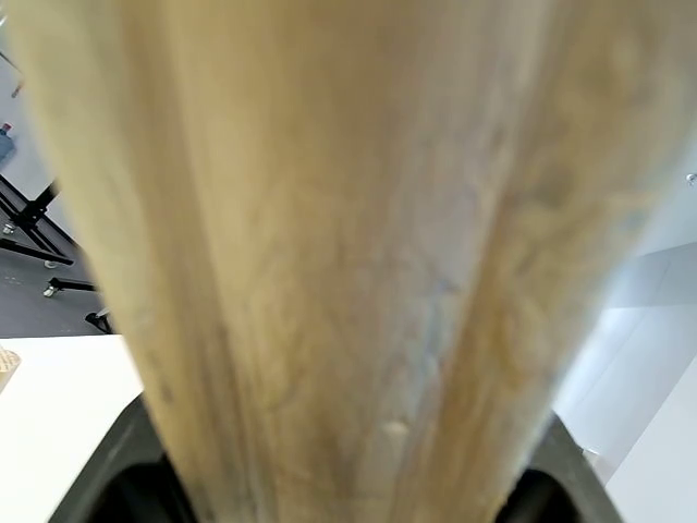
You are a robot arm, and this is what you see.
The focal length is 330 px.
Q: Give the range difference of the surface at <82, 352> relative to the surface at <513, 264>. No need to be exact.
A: The extra depth of the surface at <82, 352> over the surface at <513, 264> is 56 cm.
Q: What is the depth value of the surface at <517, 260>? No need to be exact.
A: The range from the camera to the surface at <517, 260> is 5 cm.
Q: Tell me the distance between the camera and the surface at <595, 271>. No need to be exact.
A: The surface at <595, 271> appears at a camera distance of 5 cm.
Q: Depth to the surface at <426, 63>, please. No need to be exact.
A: The z-distance from the camera to the surface at <426, 63> is 4 cm.
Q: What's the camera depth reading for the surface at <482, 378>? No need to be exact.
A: Seen from the camera, the surface at <482, 378> lies at a depth of 5 cm.
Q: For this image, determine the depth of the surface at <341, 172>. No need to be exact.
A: The distance from the camera to the surface at <341, 172> is 4 cm.
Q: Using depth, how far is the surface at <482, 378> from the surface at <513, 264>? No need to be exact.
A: The surface at <482, 378> and the surface at <513, 264> are 2 cm apart.
